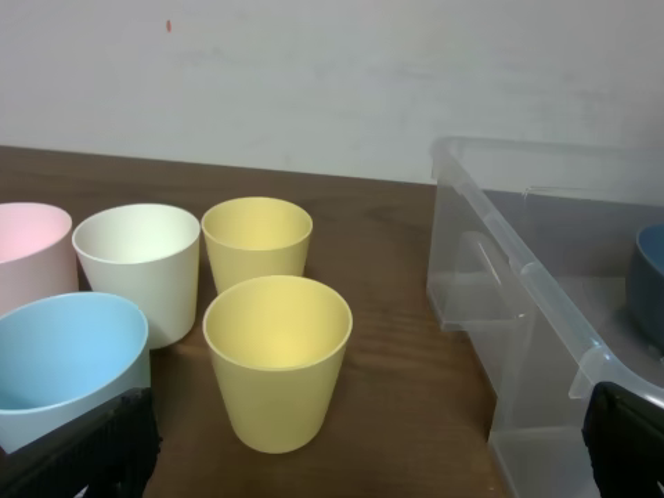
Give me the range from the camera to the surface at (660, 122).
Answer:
54.4 cm from the camera.
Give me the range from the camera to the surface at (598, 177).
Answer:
38.2 cm from the camera.
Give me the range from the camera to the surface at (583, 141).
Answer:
56.4 cm from the camera.
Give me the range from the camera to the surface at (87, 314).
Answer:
24.8 cm from the camera.
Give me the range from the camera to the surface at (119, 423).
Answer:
8.4 cm from the camera.
